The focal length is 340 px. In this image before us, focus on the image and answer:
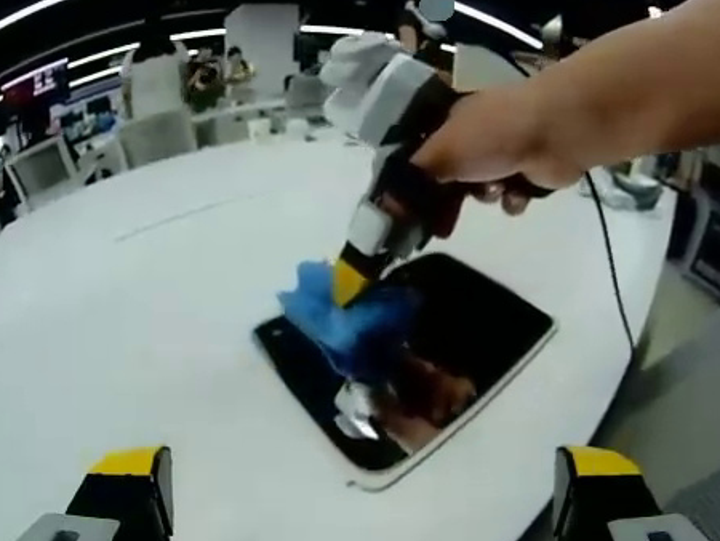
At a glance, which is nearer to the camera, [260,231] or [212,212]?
[260,231]

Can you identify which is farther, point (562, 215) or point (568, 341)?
point (562, 215)

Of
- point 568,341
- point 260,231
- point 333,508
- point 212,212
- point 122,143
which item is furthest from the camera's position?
point 122,143

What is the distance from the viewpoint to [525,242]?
0.437 m

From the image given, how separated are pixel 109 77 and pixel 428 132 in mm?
5667

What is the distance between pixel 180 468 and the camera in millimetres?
162

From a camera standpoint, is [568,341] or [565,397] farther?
[568,341]

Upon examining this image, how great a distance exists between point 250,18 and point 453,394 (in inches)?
249.75

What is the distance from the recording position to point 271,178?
658 mm

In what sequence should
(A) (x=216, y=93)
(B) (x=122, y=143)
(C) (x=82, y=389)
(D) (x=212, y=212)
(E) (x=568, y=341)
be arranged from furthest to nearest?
(A) (x=216, y=93) > (B) (x=122, y=143) > (D) (x=212, y=212) > (E) (x=568, y=341) > (C) (x=82, y=389)

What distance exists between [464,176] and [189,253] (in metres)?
0.349

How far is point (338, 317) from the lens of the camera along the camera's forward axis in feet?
0.853

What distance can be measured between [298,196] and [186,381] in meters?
0.398

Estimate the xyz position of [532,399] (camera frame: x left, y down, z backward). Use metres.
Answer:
(-0.128, 0.092, -0.215)

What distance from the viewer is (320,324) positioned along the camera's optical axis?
262mm

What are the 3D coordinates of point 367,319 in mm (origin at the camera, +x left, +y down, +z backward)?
(-5, 37, -253)

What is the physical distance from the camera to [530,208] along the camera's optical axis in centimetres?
55.8

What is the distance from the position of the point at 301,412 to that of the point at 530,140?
0.213 meters

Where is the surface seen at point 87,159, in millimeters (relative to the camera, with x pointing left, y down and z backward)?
(2112, -934, -1915)

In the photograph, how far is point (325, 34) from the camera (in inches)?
189.15

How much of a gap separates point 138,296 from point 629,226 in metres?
0.875

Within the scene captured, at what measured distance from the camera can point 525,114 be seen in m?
0.151

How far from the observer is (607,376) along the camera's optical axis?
22.7 cm
